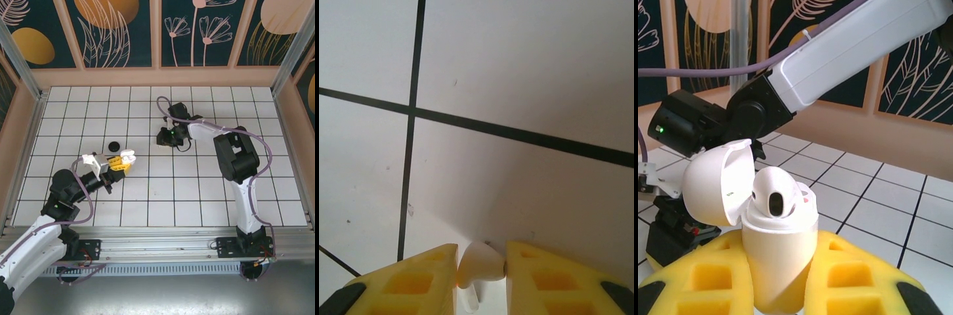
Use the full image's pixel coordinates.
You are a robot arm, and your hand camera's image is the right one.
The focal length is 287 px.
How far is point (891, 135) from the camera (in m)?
0.756
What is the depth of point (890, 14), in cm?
26.5
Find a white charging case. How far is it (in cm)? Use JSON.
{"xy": [779, 249], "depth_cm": 7.0}
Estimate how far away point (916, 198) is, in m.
0.580
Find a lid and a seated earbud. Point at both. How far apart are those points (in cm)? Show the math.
Lid: at (720, 189), depth ≈ 7.1 cm
Seated earbud: at (774, 199), depth ≈ 7.1 cm
Offset in the image plane ≈ 1.4 cm
Depth offset = 7.1 − 7.1 = 0.0 cm
Straight-line distance = √(offset in the image plane² + depth offset²) = √(1.4² + 0.0²) = 1.4 cm
